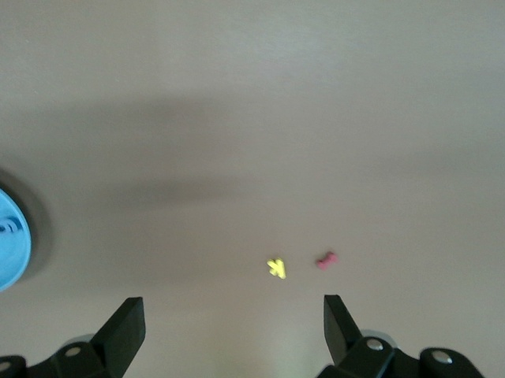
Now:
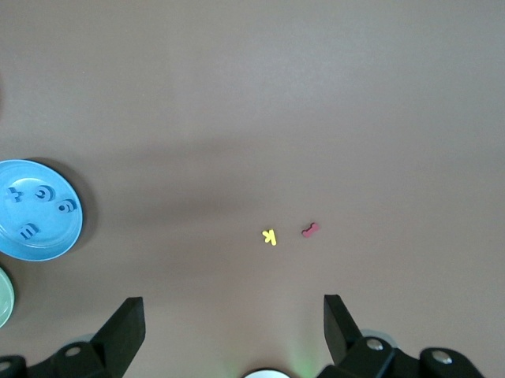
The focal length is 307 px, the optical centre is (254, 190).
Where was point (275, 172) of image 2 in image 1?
[291, 190]
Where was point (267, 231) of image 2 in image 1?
[274, 261]
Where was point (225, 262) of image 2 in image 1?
[219, 295]
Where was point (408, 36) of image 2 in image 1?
[481, 25]
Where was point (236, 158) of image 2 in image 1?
[242, 172]
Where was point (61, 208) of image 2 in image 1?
[1, 228]
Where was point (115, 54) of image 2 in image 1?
[76, 17]
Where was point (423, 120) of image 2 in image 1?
[478, 136]
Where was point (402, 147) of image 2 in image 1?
[448, 167]
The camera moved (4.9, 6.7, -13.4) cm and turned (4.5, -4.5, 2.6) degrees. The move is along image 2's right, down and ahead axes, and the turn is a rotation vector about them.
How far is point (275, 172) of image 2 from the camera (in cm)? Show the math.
Match in image 1: (291, 190)
Lens distortion: small
Without the rotation = (291, 190) rotated by (-4.5, 4.5, -2.6) degrees = (316, 212)
Shift in x = 316 − 275 = 41 px
Pixels from centre = 316 − 254 = 62 px
Depth = (focal length × move right − pixels from centre × move ahead) / shift = (307 × 4.9 − 62 × (-13.4)) / 41 = (1504.3 − (-830.8)) / 41 = 2335.1 / 41 = 57.0 cm
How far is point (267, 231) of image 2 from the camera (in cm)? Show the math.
Match in image 1: (274, 261)
Lens distortion: small
Without the rotation = (274, 261) rotated by (-4.5, 4.5, -2.6) degrees = (303, 286)
Shift in y = 286 − 231 = 55 px
Pixels from centre = 286 − 190 = 96 px
Depth = (focal length × move down − pixels from centre × move ahead) / shift = (307 × 6.7 − 96 × (-13.4)) / 55 = (2056.9 − (-1286.4)) / 55 = 3343.3 / 55 = 60.8 cm
